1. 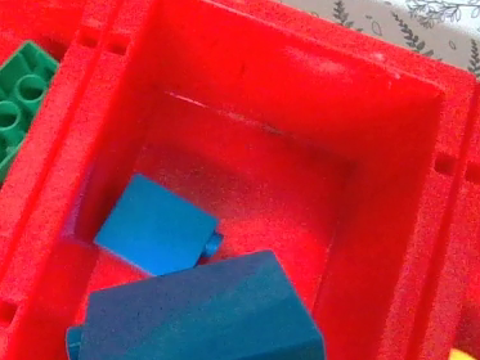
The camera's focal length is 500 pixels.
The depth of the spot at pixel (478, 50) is 27.5 cm.
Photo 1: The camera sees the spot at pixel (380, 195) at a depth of 19.8 cm.
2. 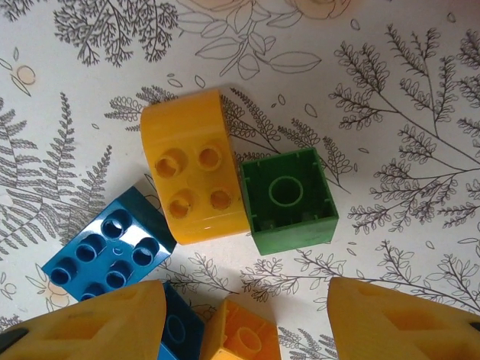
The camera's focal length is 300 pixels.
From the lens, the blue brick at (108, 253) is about 12.3 cm away.
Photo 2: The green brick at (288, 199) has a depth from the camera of 12.0 cm.
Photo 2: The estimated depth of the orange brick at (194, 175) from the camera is 11.2 cm.
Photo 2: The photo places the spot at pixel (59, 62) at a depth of 12.2 cm.
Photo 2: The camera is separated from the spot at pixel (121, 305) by 7.3 cm.
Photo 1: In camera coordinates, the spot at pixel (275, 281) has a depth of 8.9 cm.
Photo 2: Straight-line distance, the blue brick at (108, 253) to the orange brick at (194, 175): 5.1 cm.
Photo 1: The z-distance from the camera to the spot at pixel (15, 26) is 22.1 cm.
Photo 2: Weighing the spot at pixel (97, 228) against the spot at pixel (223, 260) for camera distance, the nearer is the spot at pixel (97, 228).
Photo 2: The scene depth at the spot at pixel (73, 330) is 7.0 cm.
